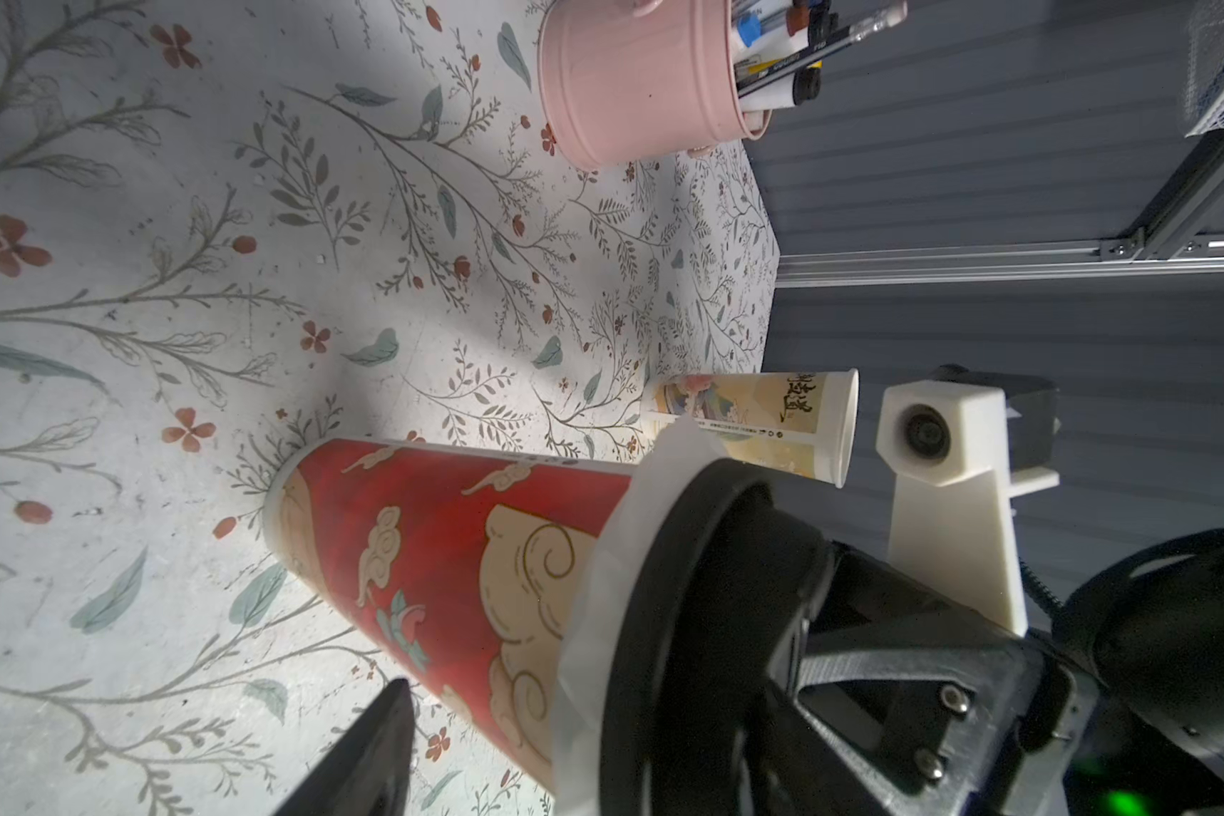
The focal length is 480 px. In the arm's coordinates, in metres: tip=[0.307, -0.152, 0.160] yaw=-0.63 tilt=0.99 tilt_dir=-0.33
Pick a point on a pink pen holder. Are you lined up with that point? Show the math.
Pink pen holder: at (636, 73)
Going straight down, the gripper lands at: (571, 699)
Gap right in the picture ≈ 0.191 m
Gap up in the picture ≈ 0.189 m
Picture right, in the arm's axes = (cos(yaw), sin(yaw)) = (cos(-0.63), sin(-0.63)) = (0.808, -0.589)
Picture up, in the arm's axes = (-sin(yaw), cos(yaw)) = (0.589, 0.808)
Move = gap right * picture right + gap up * picture up = 0.191 * (0.808, -0.589) + 0.189 * (0.589, 0.808) = (0.266, 0.040) m
Goal = tip + move = (0.307, -0.152) + (0.266, 0.040) = (0.573, -0.112) m
Length of the move = sqrt(0.266^2 + 0.040^2) = 0.269 m
Lined up (within 0.02 m)? 0.269 >= 0.02, so no
